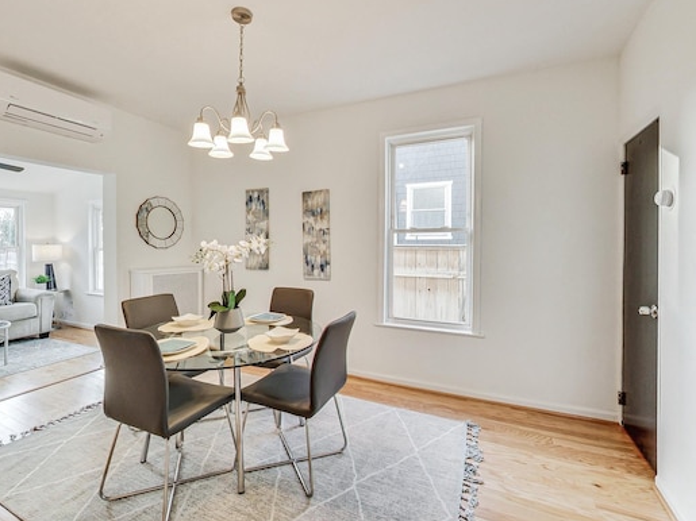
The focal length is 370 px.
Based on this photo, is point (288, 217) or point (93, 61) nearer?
point (93, 61)

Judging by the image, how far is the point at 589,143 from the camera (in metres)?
2.71

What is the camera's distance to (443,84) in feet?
10.1

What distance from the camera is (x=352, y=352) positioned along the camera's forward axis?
3.54 metres

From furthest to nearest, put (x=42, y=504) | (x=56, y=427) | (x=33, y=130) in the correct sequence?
(x=33, y=130) → (x=56, y=427) → (x=42, y=504)

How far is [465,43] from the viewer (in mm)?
2502

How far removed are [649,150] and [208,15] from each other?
8.59 ft

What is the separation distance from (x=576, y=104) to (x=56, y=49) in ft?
11.9

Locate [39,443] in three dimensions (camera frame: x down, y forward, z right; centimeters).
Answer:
(115, 220, -193)

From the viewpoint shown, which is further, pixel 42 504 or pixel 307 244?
pixel 307 244

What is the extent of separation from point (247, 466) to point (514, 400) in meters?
2.07

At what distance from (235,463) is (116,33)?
2.70 m

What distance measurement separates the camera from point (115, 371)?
1596 millimetres

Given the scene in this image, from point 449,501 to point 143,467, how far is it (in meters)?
1.64

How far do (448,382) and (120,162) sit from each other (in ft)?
12.3

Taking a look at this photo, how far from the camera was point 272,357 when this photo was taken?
175 cm

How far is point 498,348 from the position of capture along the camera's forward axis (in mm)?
2986

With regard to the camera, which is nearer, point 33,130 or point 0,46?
point 0,46

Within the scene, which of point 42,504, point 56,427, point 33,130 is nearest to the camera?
point 42,504

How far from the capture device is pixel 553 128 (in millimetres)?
2802

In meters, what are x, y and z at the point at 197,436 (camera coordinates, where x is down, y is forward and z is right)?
(1.15, 2.33, -0.98)

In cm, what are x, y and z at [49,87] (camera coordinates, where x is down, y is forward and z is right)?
(-140, 293, -242)

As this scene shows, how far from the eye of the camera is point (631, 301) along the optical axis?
7.95ft
